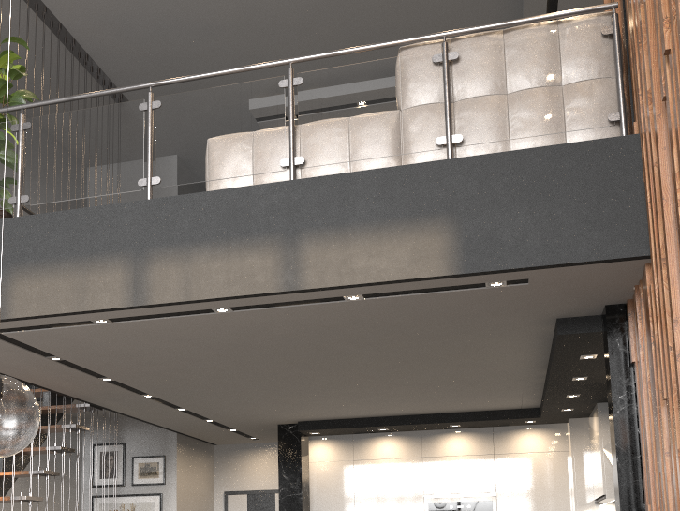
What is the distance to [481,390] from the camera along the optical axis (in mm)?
7030

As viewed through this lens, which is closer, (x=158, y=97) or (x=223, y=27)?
(x=158, y=97)

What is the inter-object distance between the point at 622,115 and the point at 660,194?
0.81 meters

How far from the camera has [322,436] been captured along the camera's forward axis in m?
8.76

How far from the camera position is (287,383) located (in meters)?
6.53

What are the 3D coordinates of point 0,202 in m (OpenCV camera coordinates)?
(-2.01, -0.32, 4.92)

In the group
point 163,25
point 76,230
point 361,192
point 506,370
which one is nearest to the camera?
point 361,192

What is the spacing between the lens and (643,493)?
4.31 meters

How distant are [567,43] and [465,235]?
1115mm

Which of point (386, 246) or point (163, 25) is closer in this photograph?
point (386, 246)

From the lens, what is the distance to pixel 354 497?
333 inches

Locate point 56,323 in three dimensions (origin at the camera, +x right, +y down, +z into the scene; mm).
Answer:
(-1649, 385, 4726)

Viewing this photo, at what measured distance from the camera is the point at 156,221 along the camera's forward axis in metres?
4.56

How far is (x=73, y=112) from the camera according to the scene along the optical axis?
16.4ft

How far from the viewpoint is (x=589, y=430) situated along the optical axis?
312 inches

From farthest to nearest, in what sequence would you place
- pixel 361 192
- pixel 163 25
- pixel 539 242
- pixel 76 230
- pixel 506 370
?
1. pixel 163 25
2. pixel 506 370
3. pixel 76 230
4. pixel 361 192
5. pixel 539 242

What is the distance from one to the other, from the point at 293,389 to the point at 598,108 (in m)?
3.44

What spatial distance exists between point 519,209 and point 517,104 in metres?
0.59

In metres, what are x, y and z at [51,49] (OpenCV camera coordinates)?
(-2.68, -1.88, 8.05)

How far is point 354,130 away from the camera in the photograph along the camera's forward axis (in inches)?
180

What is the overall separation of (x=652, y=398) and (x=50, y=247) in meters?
3.30

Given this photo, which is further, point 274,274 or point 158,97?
point 158,97

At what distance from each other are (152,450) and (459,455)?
11.3 feet
